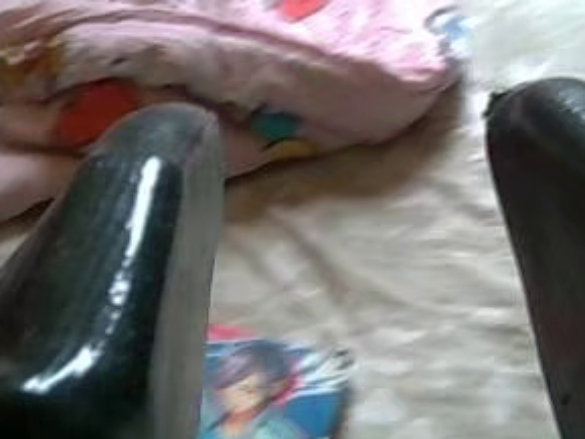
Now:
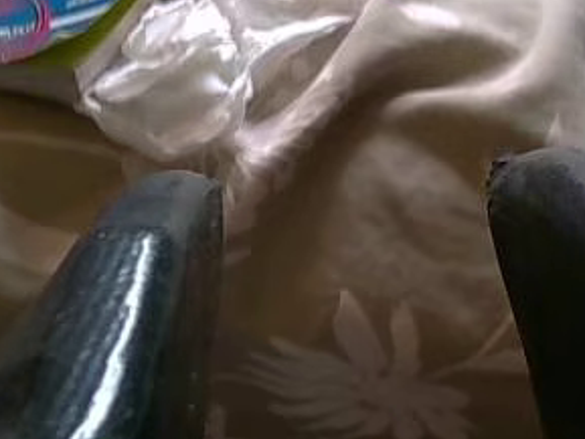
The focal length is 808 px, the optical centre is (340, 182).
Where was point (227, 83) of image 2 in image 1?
out of view
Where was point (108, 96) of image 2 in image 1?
out of view
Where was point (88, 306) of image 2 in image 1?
on the gripper
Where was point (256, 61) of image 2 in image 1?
out of view
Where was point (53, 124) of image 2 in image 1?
out of view
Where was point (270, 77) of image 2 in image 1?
out of view
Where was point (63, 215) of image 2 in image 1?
out of view
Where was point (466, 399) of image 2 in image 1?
out of view
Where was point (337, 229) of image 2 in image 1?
out of view
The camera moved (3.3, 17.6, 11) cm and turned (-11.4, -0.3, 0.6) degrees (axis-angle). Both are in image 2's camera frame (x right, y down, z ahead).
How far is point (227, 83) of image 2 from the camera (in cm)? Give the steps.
In image 1: out of view, so can't triangulate
Depth ≈ 24.3 cm
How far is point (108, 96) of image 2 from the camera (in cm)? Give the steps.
In image 1: out of view, so can't triangulate
Depth ≈ 23.7 cm
